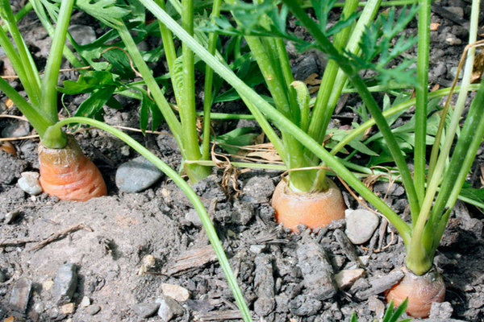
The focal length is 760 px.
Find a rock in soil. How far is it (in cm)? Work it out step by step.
Pixel: (316, 271)
Edge pixels: (306, 242), (325, 299)
Size in the image = sqrt((325 - 306)**2 + (299 - 242)**2) = 60 px
Physical size ~ 3.1 cm
Distance = focal length * physical size / size in the image = 760 * 3.1 / 60 = 39.3 cm
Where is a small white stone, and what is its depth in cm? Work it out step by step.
Pixel: (360, 225)
Edge pixels: (351, 241), (369, 210)
Size in the image = sqrt((369 - 351)**2 + (241 - 210)**2) = 36 px
Physical size ~ 2.0 cm
Distance = focal length * physical size / size in the image = 760 * 2.0 / 36 = 42.2 cm
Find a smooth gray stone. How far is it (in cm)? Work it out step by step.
Pixel: (136, 175)
Edge pixels: (116, 181), (158, 169)
Size in the image = sqrt((158 - 116)**2 + (181 - 169)**2) = 44 px
Physical size ~ 2.6 cm
Distance = focal length * physical size / size in the image = 760 * 2.6 / 44 = 44.9 cm
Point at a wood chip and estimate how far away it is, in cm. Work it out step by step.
Pixel: (193, 259)
Edge pixels: (166, 271), (214, 250)
Size in the image = sqrt((214 - 166)**2 + (271 - 250)**2) = 52 px
Physical size ~ 2.8 cm
Distance = focal length * physical size / size in the image = 760 * 2.8 / 52 = 40.9 cm
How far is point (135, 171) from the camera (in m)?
0.455
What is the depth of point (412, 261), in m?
0.370
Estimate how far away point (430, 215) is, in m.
0.359
